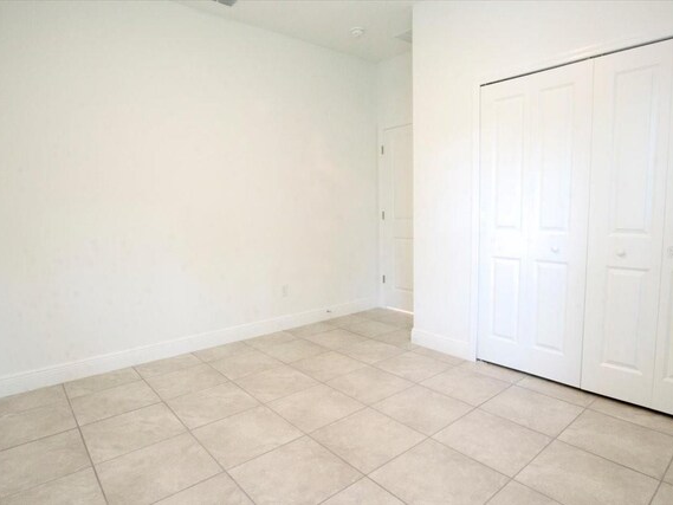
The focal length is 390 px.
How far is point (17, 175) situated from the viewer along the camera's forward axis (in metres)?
2.81

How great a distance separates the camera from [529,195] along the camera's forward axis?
2808 mm

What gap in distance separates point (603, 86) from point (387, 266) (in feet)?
9.94

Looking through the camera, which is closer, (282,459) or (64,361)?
(282,459)

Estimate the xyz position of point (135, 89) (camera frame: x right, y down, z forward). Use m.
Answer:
(-1.64, -1.33, 3.23)

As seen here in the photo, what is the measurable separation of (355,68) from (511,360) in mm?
3624

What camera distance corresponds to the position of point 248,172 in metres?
3.89

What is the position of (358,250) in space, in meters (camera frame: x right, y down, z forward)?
(0.29, -0.03, 4.84)

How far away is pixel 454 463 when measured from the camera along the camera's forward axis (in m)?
1.95

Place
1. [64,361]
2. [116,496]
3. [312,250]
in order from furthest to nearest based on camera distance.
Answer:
[312,250] > [64,361] > [116,496]

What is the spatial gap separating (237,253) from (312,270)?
0.94m

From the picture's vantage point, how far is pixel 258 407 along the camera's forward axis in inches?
102

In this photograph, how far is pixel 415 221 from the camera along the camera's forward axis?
3595 mm

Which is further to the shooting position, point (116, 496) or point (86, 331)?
point (86, 331)

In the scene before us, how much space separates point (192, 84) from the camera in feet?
11.5

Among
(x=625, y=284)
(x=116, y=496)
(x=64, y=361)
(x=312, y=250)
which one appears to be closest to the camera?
(x=116, y=496)

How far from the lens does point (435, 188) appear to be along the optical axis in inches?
134

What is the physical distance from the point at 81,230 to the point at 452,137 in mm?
3048

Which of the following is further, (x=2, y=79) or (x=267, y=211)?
(x=267, y=211)

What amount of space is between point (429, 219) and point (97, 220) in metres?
2.75

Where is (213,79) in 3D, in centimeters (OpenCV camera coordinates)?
(-113, -159, 361)

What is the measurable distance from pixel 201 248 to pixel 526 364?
294cm

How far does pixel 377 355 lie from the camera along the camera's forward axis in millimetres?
3435
